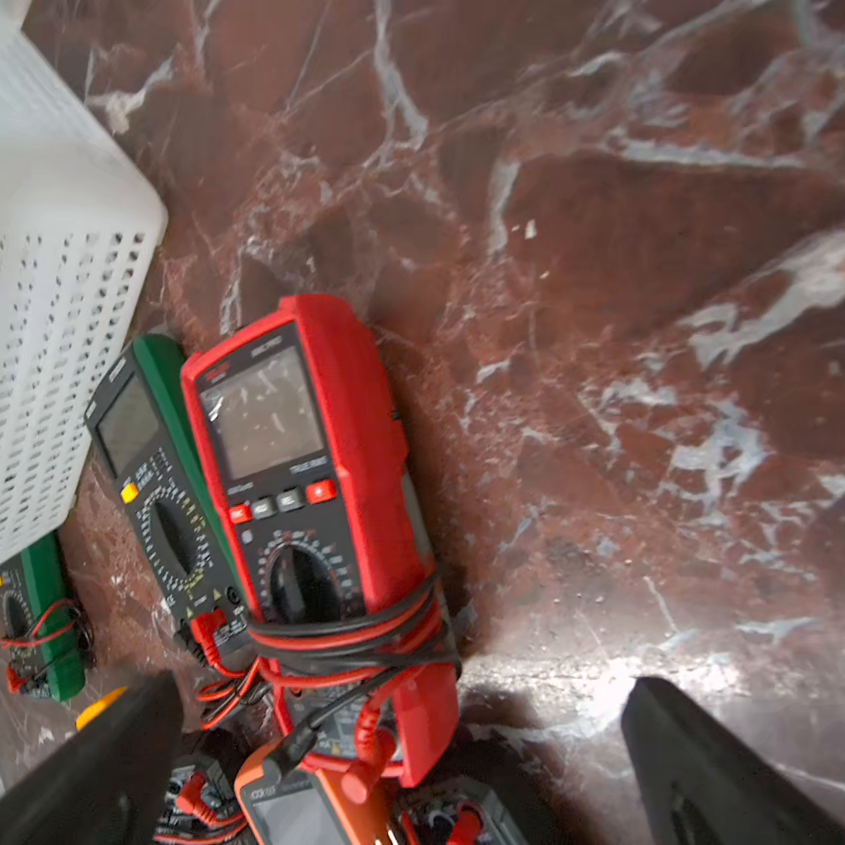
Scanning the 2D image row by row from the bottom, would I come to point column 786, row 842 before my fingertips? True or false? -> True.
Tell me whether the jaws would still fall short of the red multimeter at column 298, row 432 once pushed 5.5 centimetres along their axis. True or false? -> true
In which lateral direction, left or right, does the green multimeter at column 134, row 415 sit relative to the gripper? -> Left, no doubt.
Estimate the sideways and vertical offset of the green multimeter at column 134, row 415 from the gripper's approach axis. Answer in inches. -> Shift 6.1 inches to the left and 1.2 inches down.
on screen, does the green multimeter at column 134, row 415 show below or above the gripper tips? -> In the photo, the green multimeter at column 134, row 415 is above the gripper tips.
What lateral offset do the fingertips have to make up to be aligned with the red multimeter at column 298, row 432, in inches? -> My estimate is 1.5 inches to the left.
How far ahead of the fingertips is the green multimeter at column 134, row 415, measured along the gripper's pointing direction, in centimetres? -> About 18.4 centimetres along the axis.
